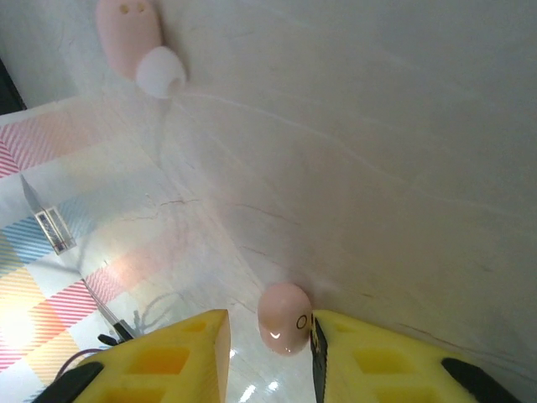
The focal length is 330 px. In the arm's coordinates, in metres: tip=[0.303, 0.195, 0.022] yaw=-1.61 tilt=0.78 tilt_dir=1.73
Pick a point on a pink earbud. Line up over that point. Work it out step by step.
Pink earbud: at (284, 308)
Spot straight below the gripper: (270, 326)
Gap right in the image ≈ 0.002 m
Gap up in the image ≈ 0.006 m
Image right, in the arm's axes = (cos(yaw), sin(yaw)) = (cos(-1.61), sin(-1.61)) = (-0.039, -0.999)
Image up, in the arm's axes = (-sin(yaw), cos(yaw)) = (0.999, -0.039)
Move = gap right × image right + gap up × image up = 0.002 × (-0.039, -0.999) + 0.006 × (0.999, -0.039) = (0.006, -0.002) m
Target = tip + move = (0.303, 0.195) + (0.006, -0.002) = (0.309, 0.193) m
Distance to move = √(0.006² + (-0.002)²) = 0.006 m
Lined up already (within 0.02 m)? 0.006 < 0.02, so yes
